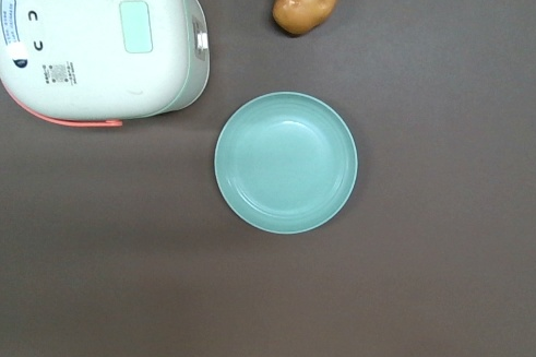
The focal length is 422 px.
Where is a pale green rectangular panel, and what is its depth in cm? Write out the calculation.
Position in the image: (135, 27)
Opposite edges: (122, 28), (150, 25)
Size in pixels = √((150 − 122)² + (28 − 25)²) = 28 px
Real size ≈ 2.5 cm
Depth = focal length × real size / size in pixels = 422 × 2.5 / 28 = 37.7 cm
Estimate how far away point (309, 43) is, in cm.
56.0
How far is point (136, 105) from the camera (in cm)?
41.5
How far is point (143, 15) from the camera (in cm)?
38.1
